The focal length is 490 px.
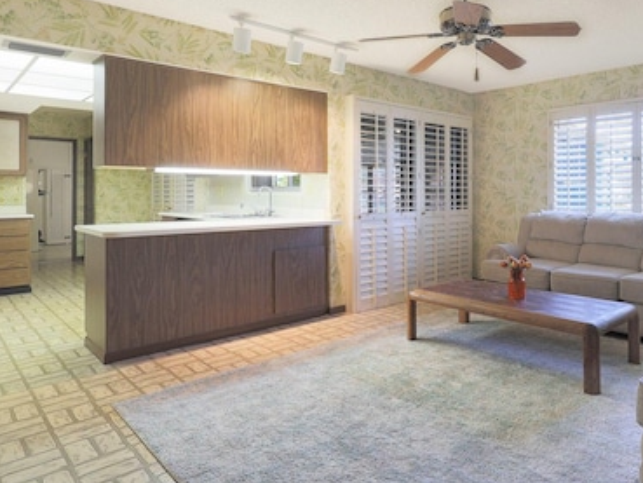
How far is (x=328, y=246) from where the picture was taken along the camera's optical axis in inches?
189

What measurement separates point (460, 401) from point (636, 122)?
349 cm

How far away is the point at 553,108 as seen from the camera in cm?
505

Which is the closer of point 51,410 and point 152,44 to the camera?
point 51,410

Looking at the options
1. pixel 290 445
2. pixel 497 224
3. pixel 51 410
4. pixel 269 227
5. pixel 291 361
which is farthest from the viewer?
pixel 497 224

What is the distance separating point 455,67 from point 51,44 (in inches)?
133

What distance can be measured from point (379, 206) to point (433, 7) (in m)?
2.27

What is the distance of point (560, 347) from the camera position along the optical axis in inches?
140

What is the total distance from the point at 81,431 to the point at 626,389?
9.74ft

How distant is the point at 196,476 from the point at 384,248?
10.6 ft

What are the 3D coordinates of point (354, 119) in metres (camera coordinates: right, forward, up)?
(0.35, 4.81, 1.22)

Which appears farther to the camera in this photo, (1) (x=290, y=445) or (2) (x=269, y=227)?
(2) (x=269, y=227)

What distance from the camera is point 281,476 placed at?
2.22m

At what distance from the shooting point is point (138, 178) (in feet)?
28.3

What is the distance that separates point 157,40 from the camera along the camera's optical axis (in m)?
3.79

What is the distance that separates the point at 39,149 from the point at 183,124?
602 cm

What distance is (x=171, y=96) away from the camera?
3.94 meters

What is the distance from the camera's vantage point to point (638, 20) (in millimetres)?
3175

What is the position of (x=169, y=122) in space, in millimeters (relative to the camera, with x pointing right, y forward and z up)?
(-1137, 3971, 933)

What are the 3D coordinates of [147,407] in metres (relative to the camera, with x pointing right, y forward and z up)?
(-0.92, 3.00, -0.89)

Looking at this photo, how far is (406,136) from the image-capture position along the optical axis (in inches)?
207

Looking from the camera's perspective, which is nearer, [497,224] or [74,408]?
[74,408]

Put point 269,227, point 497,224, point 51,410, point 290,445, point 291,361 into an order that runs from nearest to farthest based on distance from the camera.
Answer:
1. point 290,445
2. point 51,410
3. point 291,361
4. point 269,227
5. point 497,224
